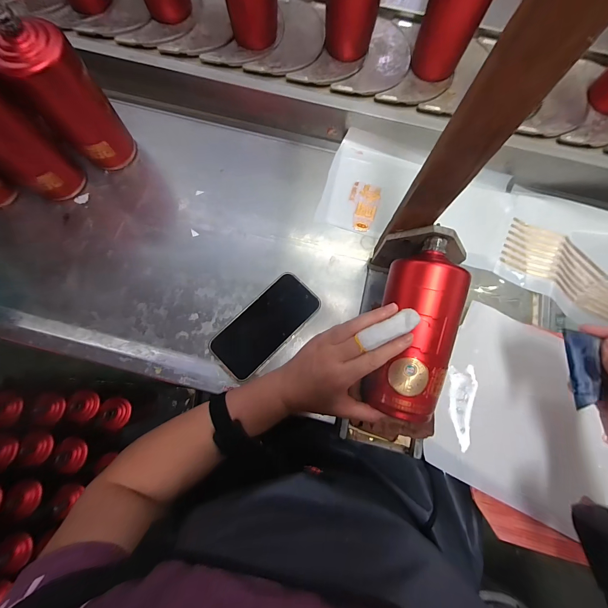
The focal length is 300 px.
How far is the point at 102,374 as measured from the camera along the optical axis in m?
0.94

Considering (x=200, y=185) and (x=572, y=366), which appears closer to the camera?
(x=572, y=366)

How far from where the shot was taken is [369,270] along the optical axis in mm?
439

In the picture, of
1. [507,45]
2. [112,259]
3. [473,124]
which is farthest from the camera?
[112,259]

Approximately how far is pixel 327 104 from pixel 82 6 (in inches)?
17.89

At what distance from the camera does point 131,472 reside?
0.33 meters

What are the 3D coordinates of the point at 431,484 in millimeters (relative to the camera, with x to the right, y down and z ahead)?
(179, 254, 418)

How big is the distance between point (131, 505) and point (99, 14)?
0.76 meters

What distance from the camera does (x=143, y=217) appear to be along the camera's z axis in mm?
469

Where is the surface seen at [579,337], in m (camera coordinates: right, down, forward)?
(0.285, 0.035, 0.308)

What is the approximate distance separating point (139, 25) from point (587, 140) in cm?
76.6

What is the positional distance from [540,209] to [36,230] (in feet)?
2.62

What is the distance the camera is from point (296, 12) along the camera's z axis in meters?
0.53

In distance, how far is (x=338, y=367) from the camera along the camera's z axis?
0.31 metres

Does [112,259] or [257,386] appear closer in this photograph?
[257,386]

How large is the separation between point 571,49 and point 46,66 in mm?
505

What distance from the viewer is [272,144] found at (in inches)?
20.21

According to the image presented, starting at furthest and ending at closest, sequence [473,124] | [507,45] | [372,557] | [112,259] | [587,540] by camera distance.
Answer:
[112,259] → [587,540] → [372,557] → [473,124] → [507,45]

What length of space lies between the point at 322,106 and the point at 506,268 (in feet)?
1.28

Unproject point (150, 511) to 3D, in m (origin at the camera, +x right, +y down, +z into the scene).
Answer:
(-0.163, 0.220, 0.316)

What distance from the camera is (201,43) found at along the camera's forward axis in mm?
510

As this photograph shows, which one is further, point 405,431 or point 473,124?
point 405,431

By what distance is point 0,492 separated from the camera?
2.300ft
